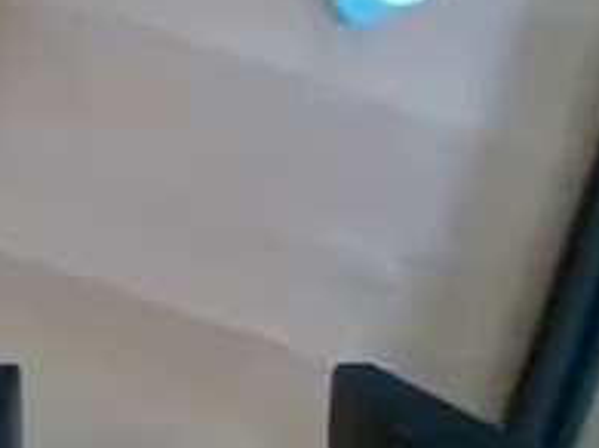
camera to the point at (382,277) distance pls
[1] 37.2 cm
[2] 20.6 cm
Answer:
1
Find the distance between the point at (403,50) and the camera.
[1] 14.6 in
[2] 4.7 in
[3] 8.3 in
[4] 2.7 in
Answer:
1
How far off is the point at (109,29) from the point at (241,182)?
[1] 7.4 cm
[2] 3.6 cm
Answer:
1
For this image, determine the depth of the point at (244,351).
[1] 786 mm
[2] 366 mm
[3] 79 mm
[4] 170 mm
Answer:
2
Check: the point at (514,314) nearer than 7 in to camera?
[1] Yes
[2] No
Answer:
2
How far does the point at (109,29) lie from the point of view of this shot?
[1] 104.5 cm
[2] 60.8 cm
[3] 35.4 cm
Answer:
3
